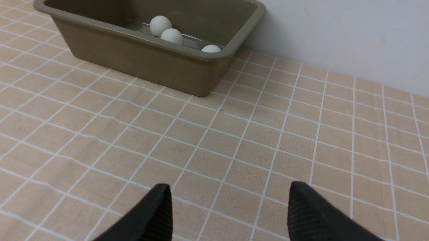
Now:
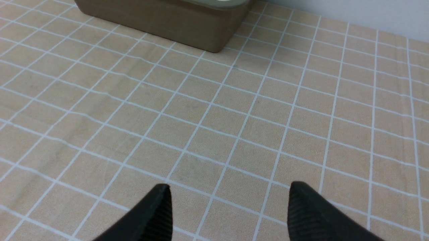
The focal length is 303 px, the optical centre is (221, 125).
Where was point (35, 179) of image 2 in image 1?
[17, 224]
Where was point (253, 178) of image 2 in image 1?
[237, 224]
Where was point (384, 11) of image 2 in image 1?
[360, 61]
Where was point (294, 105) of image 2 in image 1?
[277, 149]
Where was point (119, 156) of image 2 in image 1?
[103, 201]
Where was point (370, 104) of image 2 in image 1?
[349, 149]
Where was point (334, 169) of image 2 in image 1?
hidden
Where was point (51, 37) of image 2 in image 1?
[43, 80]
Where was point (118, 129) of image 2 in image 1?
[104, 173]
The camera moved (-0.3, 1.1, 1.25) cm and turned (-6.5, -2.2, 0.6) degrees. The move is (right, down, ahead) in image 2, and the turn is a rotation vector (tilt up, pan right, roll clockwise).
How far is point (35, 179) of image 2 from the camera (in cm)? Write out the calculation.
In image 1: (17, 224)
Lens distortion: small
Corrected for the turn = (17, 224) rotated by (6.5, 2.2, -0.6) degrees = (40, 187)
Shift in y = 187 - 179 = 8 px, too small to triangulate
Depth: about 29.0 cm
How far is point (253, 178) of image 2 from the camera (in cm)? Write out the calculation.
In image 1: (237, 224)
Lens distortion: small
Corrected for the turn = (237, 224) rotated by (6.5, 2.2, -0.6) degrees = (249, 187)
Shift in y = 187 - 178 = 9 px, too small to triangulate
Depth: about 30.8 cm
